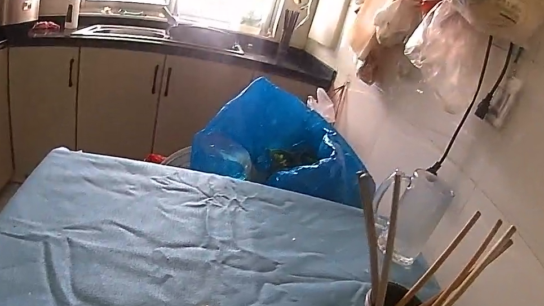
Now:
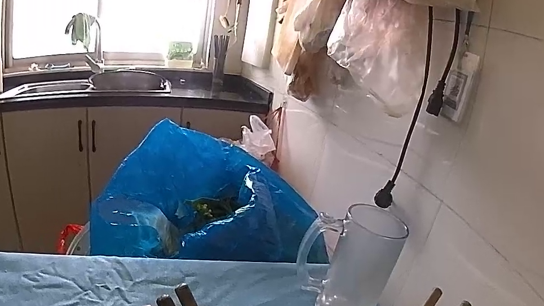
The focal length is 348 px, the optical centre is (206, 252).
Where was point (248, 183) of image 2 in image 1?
[328, 142]
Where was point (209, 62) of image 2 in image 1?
[276, 32]
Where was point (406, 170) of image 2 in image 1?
[452, 156]
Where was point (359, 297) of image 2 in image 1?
[411, 241]
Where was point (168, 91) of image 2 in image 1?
[241, 53]
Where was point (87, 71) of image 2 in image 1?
[162, 22]
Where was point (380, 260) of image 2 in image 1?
[434, 209]
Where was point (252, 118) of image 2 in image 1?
[319, 91]
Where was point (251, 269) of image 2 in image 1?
[331, 205]
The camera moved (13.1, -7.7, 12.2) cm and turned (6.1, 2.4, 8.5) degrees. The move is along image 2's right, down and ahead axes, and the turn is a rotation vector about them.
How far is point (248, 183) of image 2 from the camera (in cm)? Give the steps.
Same point in image 1: (328, 142)
Lens distortion: too large to triangulate
Depth by eye ~ 62.8 cm
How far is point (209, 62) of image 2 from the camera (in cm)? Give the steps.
Same point in image 1: (276, 32)
Lens distortion: too large to triangulate
Depth by eye ~ 164.3 cm
